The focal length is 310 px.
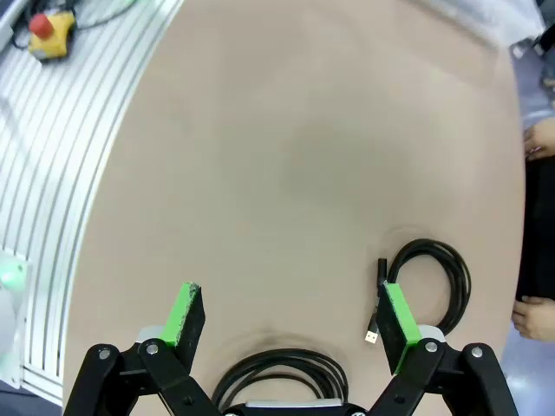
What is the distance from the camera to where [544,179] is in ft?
1.643

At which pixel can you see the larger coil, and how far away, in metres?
[277, 355], 0.299 metres

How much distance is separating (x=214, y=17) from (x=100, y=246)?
314 mm

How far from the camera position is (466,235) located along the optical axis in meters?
0.375

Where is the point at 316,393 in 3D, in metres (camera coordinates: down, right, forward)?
(0.199, 0.041, 0.312)

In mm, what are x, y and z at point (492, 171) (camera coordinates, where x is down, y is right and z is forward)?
(-69, 324, 402)

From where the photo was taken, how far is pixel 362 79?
0.375 m

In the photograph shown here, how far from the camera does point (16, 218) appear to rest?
0.394 m

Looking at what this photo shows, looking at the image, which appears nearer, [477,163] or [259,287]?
[259,287]

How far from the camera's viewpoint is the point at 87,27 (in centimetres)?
45.2

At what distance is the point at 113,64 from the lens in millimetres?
457

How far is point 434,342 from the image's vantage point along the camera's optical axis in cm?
9.3

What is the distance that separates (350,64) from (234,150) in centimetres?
19.7

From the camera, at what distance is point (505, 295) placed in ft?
1.249

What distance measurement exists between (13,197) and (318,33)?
55.0 cm

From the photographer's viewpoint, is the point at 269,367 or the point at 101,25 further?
the point at 101,25

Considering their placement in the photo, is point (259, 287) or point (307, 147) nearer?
point (259, 287)

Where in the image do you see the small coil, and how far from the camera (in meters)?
(461, 281), 0.348 meters

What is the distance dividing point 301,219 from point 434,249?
16.7cm
